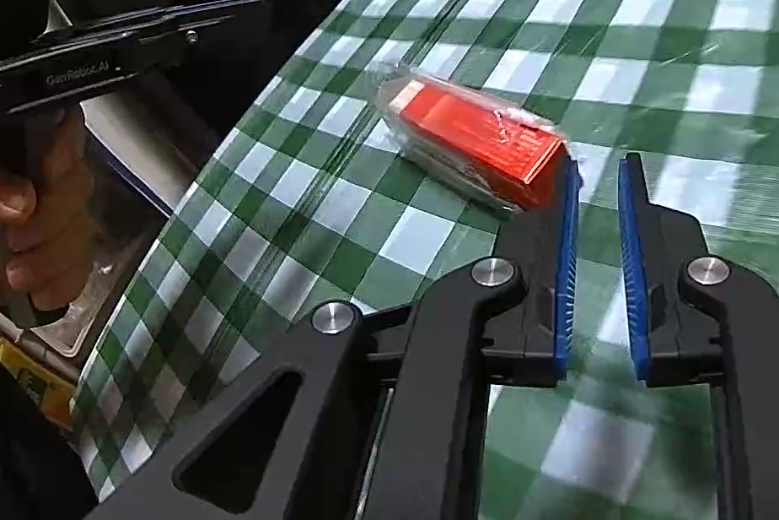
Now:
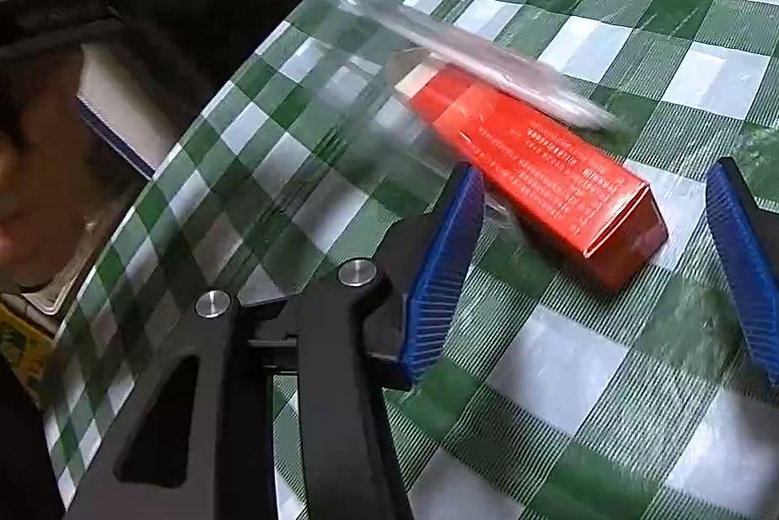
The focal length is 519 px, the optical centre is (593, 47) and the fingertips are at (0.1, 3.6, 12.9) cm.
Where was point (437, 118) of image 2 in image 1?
[421, 120]
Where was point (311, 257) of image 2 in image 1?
[334, 245]
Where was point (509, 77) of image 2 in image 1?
[469, 92]
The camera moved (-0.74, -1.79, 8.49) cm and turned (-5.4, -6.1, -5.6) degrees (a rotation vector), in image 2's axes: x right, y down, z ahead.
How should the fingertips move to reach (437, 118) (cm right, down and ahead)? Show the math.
Match in image 1: (421, 120)
Lens distortion: small
Without the rotation = (421, 120) rotated by (5.4, 6.1, 5.6) degrees = (478, 55)
Disparity in y = 55 - 118 = -63 px
Pixels from centre = 55 - 47 = 8 px
Depth = (focal length * move down - pixels from centre * move ahead) / disparity = (519 * (-1.79) - 8 * 8.49) / (-63) = (-929.01 - 67.92) / (-63) = -996.93 / (-63) = 15.8 cm
Right of the camera ~ -4.9 cm
Down from the camera ~ 2.3 cm
From the fingertips = (right, down, depth) - fingertips = (-4.9, 2.3, 15.8) - (0.1, 3.6, 12.9) = (-5.0, -1.3, 2.9) cm
Between the fingers? no
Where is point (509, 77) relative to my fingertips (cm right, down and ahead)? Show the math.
Match in image 1: (469, 92)
Lens distortion: small
Without the rotation = (469, 92) rotated by (5.4, 6.1, 5.6) degrees = (525, 33)
Disparity in y = 33 - 77 = -44 px
Pixels from centre = 33 - 47 = -14 px
Depth = (focal length * move down - pixels from centre * move ahead) / disparity = (519 * (-1.79) - (-14) * 8.49) / (-44) = (-929.01 - (-118.86)) / (-44) = -810.15 / (-44) = 18.4 cm
Right of the camera = (x - centre x) * depth / focal length = (509 - 593) * 18.4 / 519 = -3.0 cm
Down from the camera = (y - centre y) * depth / focal length = (77 - 47) * 18.4 / 519 = 1.1 cm
From the fingertips = (right, down, depth) - fingertips = (-3.0, 1.1, 18.4) - (0.1, 3.6, 12.9) = (-3.1, -2.5, 5.5) cm
Between the fingers? no
